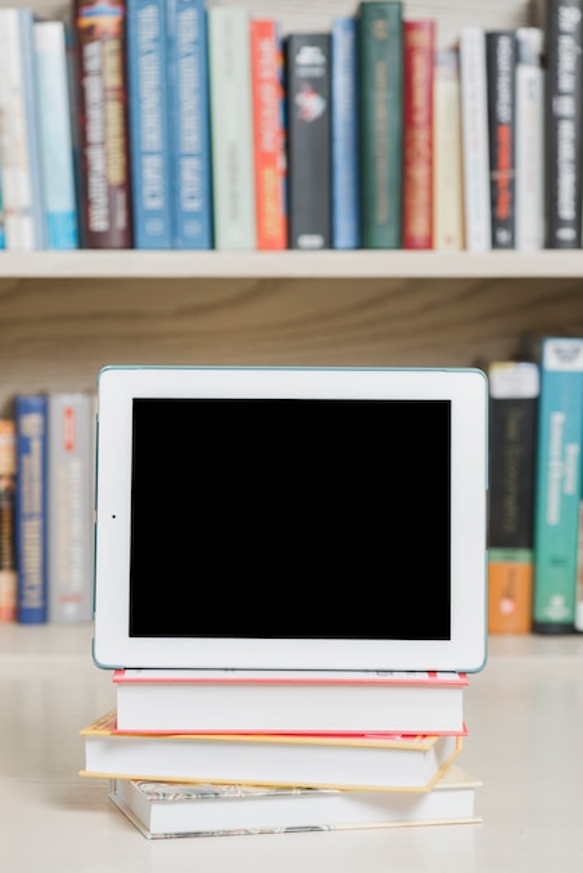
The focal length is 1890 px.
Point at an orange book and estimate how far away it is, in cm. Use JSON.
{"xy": [269, 135], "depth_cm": 165.7}
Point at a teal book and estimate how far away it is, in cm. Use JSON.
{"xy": [230, 128], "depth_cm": 164.4}
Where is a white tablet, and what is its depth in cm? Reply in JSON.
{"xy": [292, 518], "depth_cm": 124.4}
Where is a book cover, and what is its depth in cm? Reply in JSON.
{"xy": [269, 757], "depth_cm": 121.2}
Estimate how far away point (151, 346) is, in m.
1.827
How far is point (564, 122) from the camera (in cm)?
165.5
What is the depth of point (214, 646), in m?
1.222
